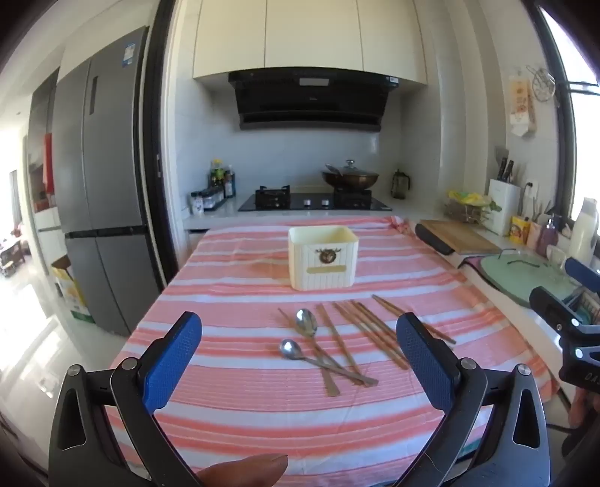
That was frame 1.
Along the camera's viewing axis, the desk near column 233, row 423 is 0.243m out.
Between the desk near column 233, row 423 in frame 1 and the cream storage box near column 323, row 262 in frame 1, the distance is 0.388m.
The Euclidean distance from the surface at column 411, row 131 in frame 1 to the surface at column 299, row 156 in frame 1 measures 0.761m.
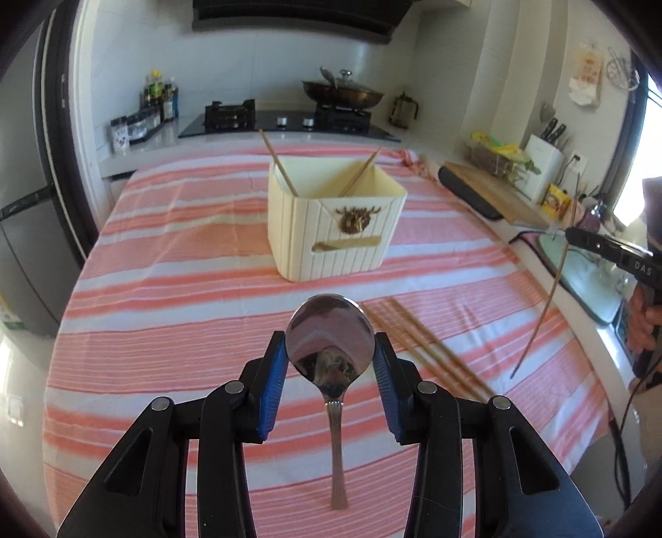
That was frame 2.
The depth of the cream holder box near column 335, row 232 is 0.298m.
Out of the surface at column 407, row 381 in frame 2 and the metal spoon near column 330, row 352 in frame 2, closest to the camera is the surface at column 407, row 381 in frame 2.
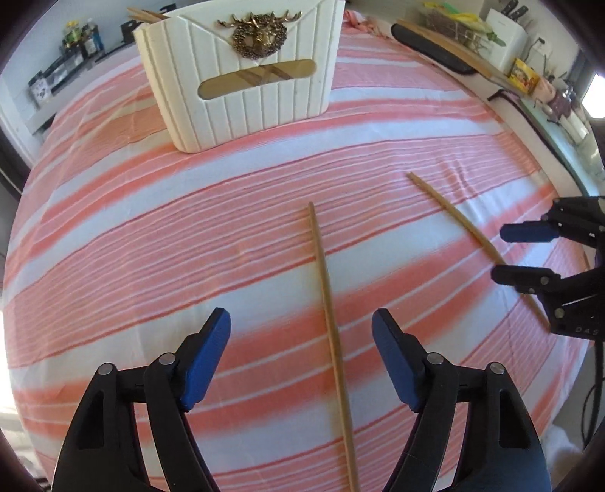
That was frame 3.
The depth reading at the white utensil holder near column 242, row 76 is 0.134m.
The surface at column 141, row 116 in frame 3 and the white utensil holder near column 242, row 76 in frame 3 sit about 0.171m from each other.
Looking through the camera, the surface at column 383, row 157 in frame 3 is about 0.185m away.
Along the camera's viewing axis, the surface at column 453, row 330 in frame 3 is 0.128m out.
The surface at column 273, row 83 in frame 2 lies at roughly 0.924m from the camera.
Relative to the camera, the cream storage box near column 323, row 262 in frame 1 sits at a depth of 0.534m.
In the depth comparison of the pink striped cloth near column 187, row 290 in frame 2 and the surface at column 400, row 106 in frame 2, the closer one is the pink striped cloth near column 187, row 290 in frame 2.
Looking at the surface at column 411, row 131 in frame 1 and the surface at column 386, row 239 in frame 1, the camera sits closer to the surface at column 386, row 239 in frame 1.
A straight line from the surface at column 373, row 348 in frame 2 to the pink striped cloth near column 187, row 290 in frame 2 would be 0.276m long.
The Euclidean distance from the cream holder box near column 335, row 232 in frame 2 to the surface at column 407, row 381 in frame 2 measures 0.236m.
